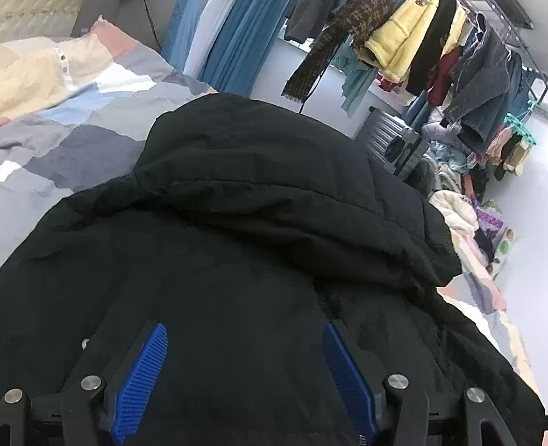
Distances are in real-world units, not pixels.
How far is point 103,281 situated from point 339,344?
0.565 ft

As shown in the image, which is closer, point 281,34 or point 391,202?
point 391,202

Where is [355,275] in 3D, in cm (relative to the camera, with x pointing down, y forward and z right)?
(5.9, 31.8, 9.5)

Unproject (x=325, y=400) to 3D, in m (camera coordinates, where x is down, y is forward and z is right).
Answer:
(0.129, 0.182, 0.041)

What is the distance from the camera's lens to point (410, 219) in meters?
0.350

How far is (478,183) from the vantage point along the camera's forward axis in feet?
6.369

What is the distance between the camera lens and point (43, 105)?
0.375 metres

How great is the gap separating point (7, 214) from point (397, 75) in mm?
1451

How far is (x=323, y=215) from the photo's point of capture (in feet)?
0.934

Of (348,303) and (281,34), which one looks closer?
(348,303)

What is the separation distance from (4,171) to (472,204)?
2.417 meters

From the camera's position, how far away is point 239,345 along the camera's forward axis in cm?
19.4

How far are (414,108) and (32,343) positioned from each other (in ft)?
8.716

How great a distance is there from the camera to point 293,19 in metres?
1.366

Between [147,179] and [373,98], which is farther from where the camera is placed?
[373,98]

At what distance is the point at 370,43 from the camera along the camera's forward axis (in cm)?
111.9

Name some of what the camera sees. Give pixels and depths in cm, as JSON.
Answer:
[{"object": "hood", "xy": [266, 210], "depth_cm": 27.6}, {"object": "grey suitcase", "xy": [386, 132], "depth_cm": 200.8}]

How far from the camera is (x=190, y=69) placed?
1.599m
